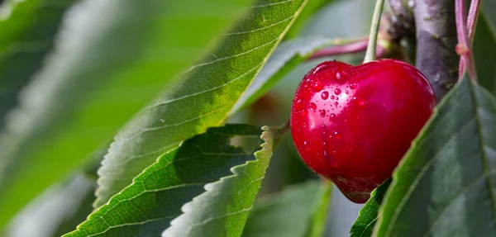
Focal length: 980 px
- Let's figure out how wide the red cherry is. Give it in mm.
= 23
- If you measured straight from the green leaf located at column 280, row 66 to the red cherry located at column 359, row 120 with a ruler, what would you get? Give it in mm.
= 41
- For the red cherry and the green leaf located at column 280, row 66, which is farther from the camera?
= green leaf
